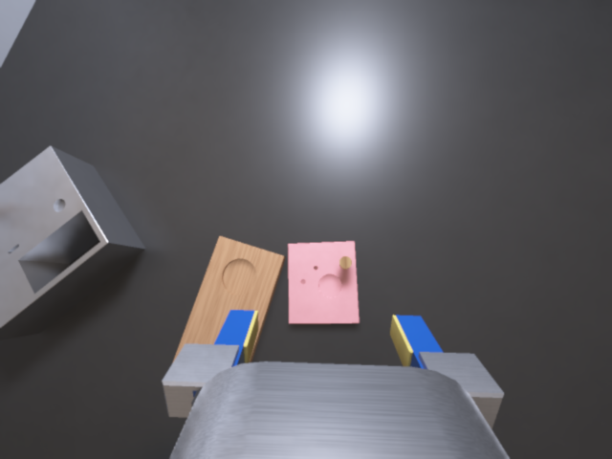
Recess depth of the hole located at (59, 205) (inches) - 0.2 inches
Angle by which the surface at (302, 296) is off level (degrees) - 0°
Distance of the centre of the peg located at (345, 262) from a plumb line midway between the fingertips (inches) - 1.9 inches
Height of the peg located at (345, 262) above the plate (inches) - 0.9 inches
